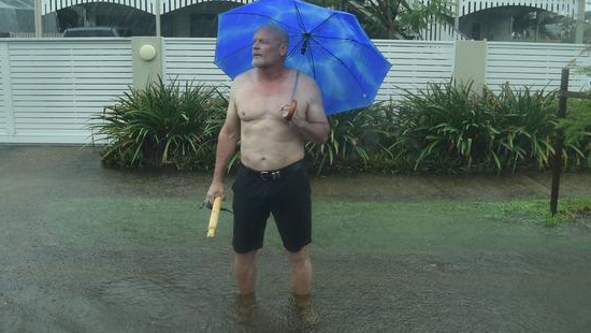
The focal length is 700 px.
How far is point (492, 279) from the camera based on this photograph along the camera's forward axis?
4882 mm

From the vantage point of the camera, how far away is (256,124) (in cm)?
402

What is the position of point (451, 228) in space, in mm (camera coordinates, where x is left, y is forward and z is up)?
(-1388, 6161, -548)

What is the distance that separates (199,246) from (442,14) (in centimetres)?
740

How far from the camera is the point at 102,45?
1002cm

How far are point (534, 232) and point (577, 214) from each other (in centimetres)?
77

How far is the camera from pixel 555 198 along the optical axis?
251 inches

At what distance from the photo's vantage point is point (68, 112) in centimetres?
1025

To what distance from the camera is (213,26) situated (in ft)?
67.4

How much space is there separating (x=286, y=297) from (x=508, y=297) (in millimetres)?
1464

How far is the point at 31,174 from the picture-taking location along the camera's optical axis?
8463 millimetres

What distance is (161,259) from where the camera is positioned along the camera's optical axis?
17.5ft

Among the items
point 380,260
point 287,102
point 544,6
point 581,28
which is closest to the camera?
point 287,102

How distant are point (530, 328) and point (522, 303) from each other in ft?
1.23

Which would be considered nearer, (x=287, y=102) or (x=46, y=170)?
(x=287, y=102)

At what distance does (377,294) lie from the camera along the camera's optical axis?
15.2ft

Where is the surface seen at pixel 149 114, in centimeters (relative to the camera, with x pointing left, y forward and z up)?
(181, 871, 65)

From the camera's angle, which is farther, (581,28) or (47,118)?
(47,118)

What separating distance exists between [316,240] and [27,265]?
2.24 meters

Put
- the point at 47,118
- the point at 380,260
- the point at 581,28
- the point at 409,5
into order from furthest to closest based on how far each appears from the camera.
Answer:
the point at 409,5 > the point at 47,118 > the point at 581,28 > the point at 380,260

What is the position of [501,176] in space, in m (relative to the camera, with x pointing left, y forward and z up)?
(-2.47, 8.30, -0.12)

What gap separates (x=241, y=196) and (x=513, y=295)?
194 cm

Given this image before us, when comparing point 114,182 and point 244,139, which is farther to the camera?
point 114,182
